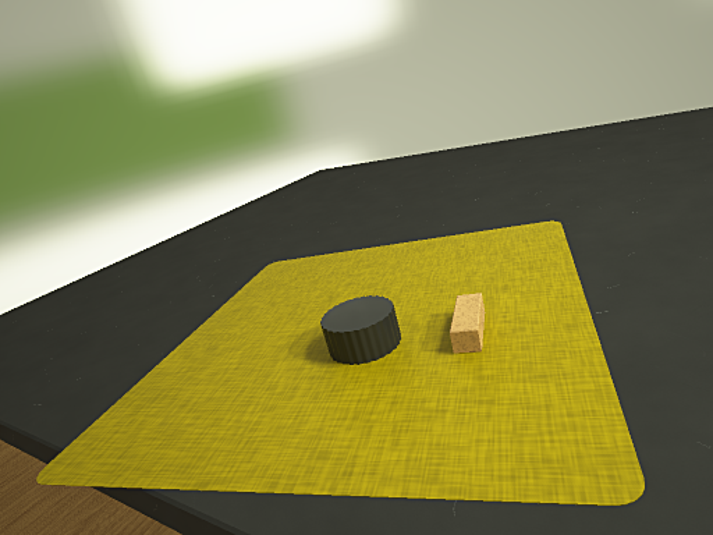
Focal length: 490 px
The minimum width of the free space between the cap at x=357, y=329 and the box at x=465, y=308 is 4.3 centimeters.
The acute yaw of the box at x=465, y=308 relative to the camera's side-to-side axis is 74°.
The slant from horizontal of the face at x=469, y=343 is 90°.
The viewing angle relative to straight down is 71°.
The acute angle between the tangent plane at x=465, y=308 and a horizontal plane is 0°.
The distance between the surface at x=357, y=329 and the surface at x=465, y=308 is 8.2 centimeters.
